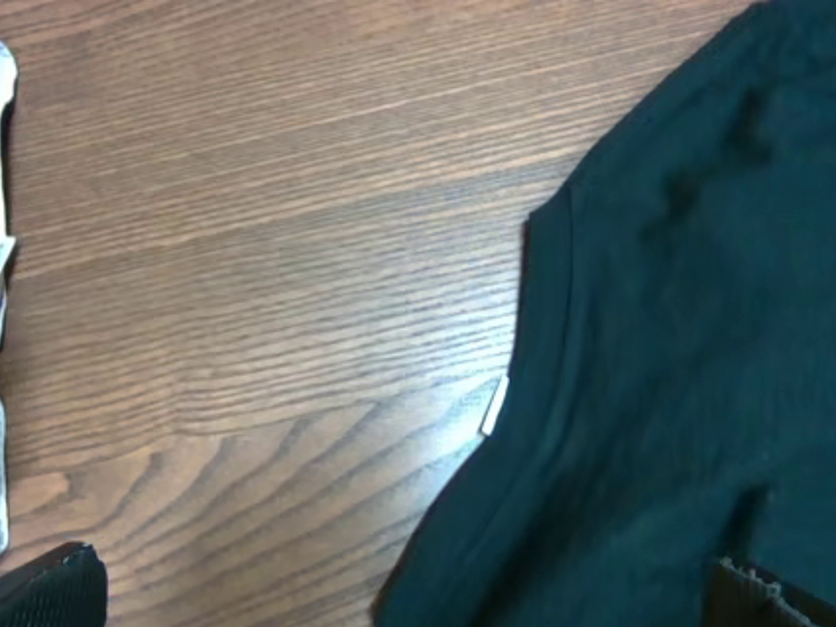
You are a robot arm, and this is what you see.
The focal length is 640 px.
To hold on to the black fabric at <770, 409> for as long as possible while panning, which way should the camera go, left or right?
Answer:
right
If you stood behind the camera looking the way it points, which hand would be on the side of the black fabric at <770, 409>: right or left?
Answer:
right
